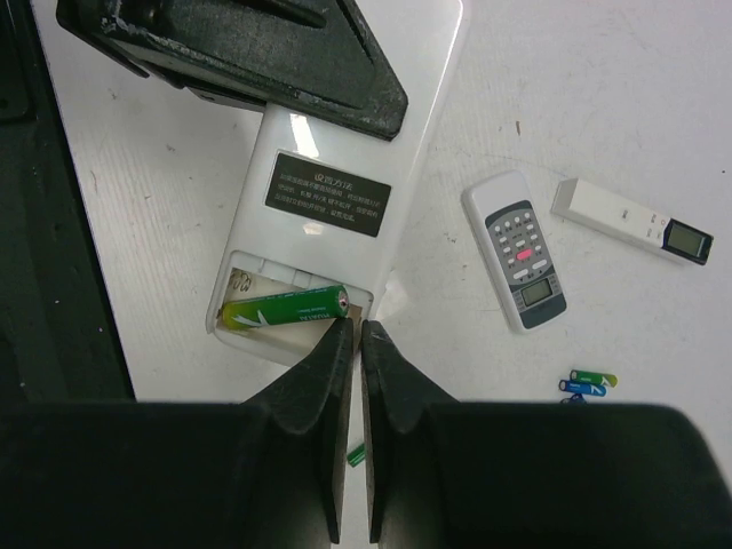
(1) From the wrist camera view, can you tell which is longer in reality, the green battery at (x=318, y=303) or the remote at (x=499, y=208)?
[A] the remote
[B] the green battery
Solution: [A] the remote
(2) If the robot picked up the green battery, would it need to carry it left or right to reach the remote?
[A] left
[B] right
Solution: [B] right
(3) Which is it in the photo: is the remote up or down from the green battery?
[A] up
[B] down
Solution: [A] up
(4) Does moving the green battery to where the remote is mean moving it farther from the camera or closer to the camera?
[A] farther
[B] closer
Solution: [A] farther
